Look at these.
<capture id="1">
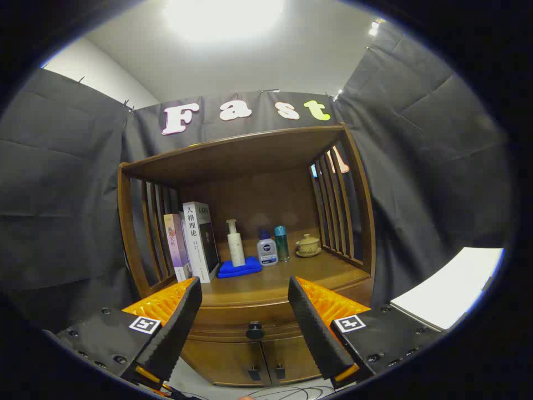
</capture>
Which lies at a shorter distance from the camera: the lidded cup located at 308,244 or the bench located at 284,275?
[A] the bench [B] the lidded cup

A

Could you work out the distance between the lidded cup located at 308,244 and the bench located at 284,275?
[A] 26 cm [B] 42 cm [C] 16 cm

C

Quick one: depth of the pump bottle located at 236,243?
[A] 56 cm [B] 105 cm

A

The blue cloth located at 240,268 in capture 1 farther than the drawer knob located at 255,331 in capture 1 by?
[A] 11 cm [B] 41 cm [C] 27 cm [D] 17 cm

C

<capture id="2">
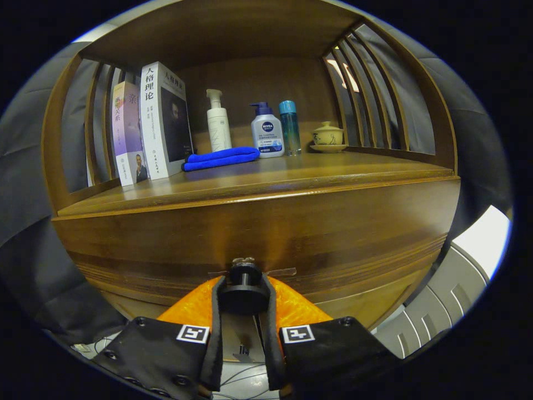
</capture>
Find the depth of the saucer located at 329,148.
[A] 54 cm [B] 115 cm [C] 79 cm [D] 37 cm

D

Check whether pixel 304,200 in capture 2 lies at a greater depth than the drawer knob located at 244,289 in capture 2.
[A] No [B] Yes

B

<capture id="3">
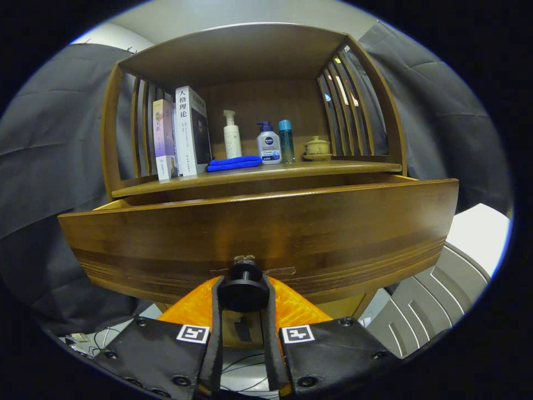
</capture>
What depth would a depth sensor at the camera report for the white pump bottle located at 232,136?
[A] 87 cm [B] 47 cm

B

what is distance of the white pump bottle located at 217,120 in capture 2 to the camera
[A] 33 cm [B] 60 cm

A

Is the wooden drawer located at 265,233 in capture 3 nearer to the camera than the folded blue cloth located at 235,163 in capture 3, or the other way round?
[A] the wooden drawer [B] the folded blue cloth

A

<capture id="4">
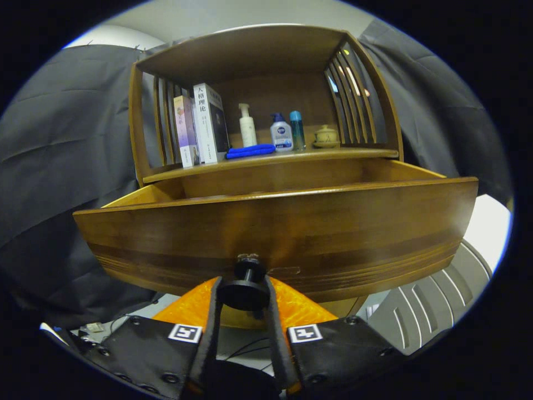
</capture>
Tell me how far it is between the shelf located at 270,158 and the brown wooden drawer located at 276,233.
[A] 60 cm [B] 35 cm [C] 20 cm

C

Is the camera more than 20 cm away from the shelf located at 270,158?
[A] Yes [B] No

A

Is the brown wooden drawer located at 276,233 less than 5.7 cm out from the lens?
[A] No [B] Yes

A

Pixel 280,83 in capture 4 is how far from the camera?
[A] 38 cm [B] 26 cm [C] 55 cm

C

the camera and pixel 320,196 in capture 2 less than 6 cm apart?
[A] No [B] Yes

A

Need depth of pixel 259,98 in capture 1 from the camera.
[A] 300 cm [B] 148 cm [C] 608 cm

B

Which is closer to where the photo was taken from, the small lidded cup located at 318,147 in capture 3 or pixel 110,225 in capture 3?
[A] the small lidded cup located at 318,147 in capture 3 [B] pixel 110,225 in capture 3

B

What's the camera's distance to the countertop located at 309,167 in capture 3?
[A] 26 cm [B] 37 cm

A

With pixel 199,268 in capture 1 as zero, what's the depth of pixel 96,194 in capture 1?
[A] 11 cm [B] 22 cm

B

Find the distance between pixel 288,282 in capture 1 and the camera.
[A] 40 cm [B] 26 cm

A

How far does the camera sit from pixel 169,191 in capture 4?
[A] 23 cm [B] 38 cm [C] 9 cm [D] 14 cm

B

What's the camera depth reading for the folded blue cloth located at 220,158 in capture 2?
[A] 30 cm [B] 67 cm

A

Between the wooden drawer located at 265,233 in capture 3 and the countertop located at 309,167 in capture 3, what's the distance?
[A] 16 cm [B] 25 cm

A

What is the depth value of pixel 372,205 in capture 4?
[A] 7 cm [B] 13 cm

B

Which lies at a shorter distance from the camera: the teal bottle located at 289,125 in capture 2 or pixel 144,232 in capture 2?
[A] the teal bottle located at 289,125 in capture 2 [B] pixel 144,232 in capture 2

B

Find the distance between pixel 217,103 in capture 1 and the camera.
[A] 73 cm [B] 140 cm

B

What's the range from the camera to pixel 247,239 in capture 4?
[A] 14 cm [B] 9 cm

A

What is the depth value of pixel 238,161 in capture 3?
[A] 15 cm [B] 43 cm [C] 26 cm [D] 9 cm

B

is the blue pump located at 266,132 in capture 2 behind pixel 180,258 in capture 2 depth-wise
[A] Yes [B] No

A

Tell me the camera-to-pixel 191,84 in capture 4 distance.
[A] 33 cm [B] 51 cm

B

